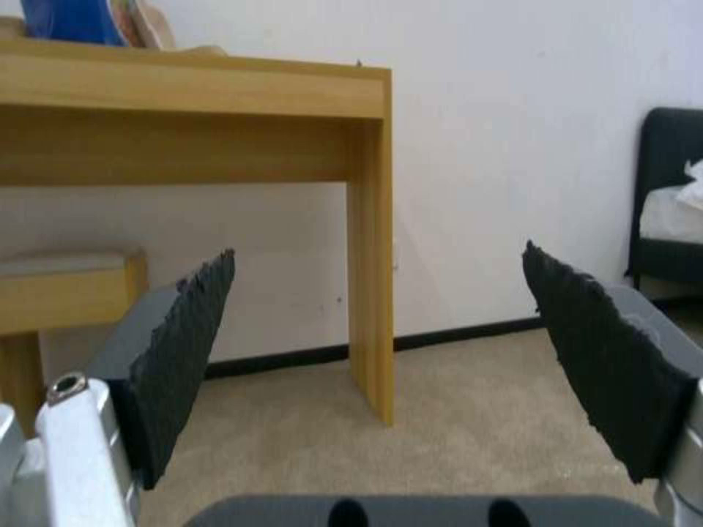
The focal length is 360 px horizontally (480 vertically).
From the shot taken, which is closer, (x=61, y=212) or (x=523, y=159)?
(x=61, y=212)

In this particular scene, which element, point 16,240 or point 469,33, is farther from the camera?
point 469,33

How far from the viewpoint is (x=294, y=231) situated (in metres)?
1.412

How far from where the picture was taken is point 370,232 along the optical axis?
1.097 m

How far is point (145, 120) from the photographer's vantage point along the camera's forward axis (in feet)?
3.656

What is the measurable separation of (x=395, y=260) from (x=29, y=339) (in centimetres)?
128.8

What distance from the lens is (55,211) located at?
1166mm

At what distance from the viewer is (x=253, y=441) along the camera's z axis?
100.6 cm

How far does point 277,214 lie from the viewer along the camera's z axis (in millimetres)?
1386

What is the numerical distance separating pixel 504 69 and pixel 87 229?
1.730 metres

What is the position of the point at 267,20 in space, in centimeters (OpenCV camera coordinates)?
(-31.9, -67.7, 130.7)

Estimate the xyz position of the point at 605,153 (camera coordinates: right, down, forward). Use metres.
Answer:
(1.278, -0.422, 1.786)

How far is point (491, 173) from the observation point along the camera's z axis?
5.292 ft

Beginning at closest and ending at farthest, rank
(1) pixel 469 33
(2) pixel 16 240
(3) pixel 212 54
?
(3) pixel 212 54
(2) pixel 16 240
(1) pixel 469 33

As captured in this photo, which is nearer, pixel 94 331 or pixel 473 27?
pixel 94 331

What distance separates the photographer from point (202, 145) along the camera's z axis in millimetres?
1211

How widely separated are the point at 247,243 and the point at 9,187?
0.747m

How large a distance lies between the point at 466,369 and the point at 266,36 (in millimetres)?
1223

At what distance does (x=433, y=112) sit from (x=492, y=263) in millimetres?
591

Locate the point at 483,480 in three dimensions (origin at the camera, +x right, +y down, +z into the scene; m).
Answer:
(0.317, 0.396, 0.860)

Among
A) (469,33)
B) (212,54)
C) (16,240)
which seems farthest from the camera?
(469,33)

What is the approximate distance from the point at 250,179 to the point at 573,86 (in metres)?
1.542

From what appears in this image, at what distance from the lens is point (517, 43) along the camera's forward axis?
5.211 feet
